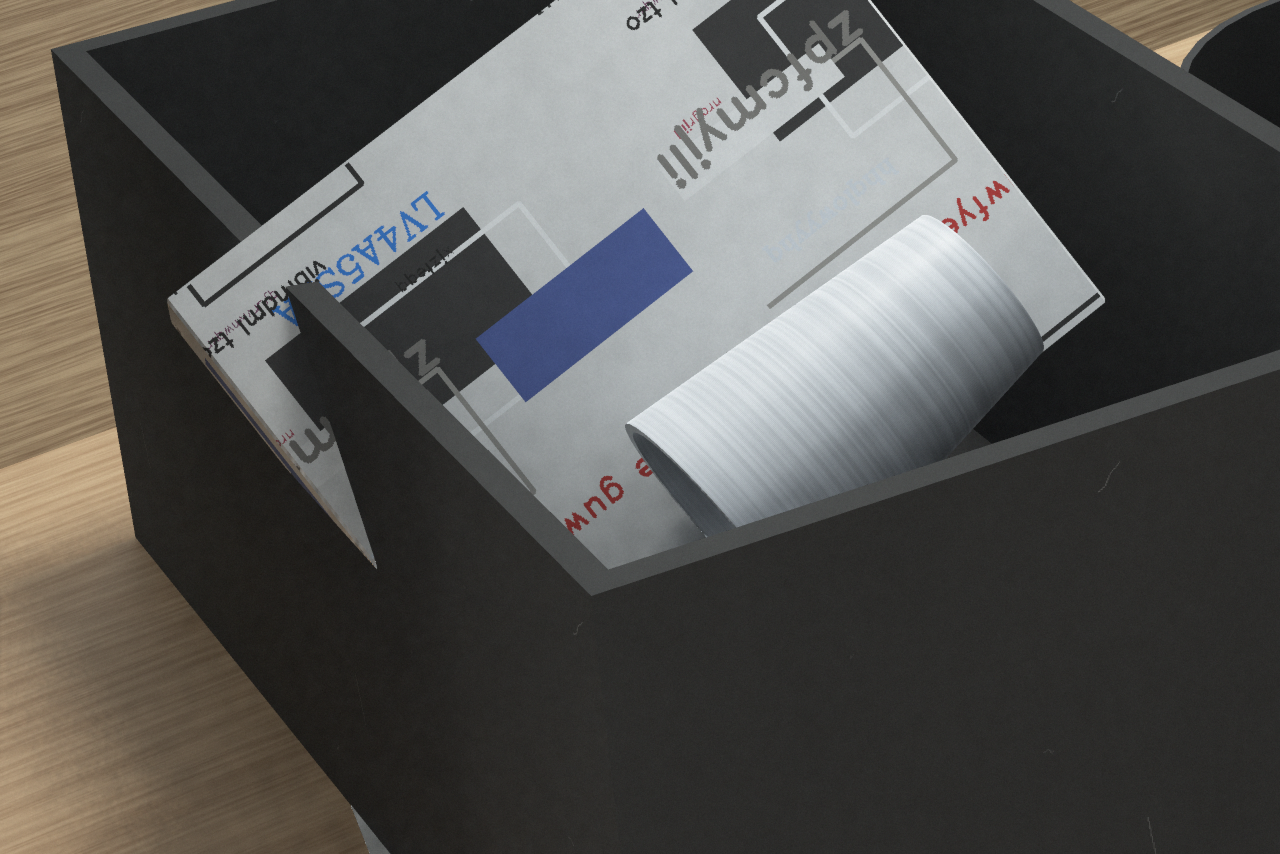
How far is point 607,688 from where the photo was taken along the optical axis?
949 millimetres

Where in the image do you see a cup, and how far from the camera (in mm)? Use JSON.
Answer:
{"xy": [843, 384], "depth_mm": 1037}

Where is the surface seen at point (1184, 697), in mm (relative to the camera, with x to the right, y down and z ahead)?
(135, 67, 1029)

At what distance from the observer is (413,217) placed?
109.2 cm

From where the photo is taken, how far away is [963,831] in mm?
1015

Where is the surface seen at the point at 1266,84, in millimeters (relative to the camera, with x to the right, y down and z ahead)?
(209, -114, 1385)

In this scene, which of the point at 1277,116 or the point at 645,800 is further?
the point at 1277,116

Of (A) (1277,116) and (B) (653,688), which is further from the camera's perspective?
(A) (1277,116)

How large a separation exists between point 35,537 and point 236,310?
26.7 cm

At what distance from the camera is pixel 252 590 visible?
1.21 m

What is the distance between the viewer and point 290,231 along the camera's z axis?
1.09m

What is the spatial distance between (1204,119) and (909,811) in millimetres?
238

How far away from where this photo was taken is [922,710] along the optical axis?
993 millimetres

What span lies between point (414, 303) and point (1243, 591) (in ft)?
0.76

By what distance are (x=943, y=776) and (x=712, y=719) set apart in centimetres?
7.1

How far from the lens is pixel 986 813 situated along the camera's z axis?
1016 millimetres

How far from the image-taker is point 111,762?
47.60 inches
